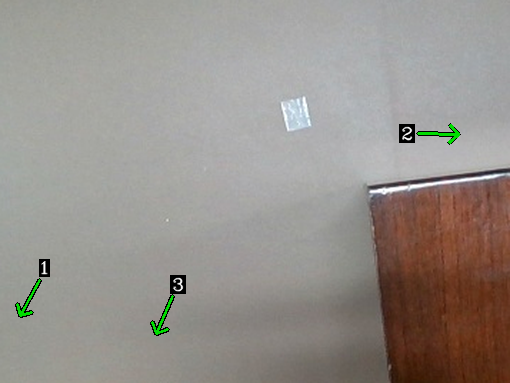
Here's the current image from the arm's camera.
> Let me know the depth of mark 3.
approx. 57.7cm
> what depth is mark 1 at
approx. 60.3cm
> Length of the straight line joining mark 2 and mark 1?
approx. 48.1cm
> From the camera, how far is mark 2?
approx. 51.9cm
